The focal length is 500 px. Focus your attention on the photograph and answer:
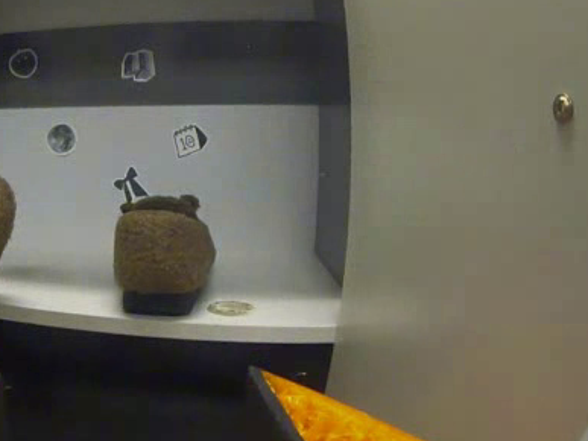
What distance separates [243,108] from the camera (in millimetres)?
628

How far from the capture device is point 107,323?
1.159 feet

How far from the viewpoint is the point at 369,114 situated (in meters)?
0.320

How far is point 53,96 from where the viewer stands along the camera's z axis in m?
0.597

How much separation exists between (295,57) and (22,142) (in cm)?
41.2

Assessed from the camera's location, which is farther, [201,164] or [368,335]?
[201,164]

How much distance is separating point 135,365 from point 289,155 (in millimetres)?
381

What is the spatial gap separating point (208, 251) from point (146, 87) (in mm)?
334

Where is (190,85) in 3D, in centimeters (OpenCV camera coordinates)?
(-13.2, -20.3, 61.5)

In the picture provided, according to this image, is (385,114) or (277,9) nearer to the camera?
(385,114)

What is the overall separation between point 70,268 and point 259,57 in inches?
15.36

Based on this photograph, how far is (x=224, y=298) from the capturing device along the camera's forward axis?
43.4 centimetres

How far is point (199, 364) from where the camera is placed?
2.039 feet

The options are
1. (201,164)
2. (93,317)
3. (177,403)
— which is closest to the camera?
(93,317)

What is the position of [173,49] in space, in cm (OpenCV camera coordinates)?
(-15.2, -26.1, 60.4)

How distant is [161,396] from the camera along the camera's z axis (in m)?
0.549

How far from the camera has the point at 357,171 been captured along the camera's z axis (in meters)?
0.346

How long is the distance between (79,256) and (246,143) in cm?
27.9

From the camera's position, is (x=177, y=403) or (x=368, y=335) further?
(x=177, y=403)

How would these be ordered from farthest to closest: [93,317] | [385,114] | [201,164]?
1. [201,164]
2. [93,317]
3. [385,114]

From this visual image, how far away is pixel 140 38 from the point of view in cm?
59.5

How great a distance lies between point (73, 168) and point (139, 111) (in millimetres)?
130

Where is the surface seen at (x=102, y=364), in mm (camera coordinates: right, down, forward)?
(-248, 231, 608)
